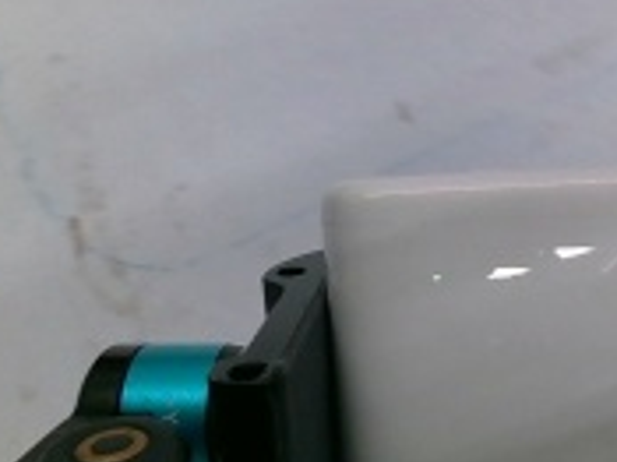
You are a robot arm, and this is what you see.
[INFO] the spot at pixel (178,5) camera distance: 207mm
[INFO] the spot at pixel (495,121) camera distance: 193mm
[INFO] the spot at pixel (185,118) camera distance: 203mm
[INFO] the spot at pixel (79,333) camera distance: 200mm
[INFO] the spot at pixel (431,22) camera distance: 198mm
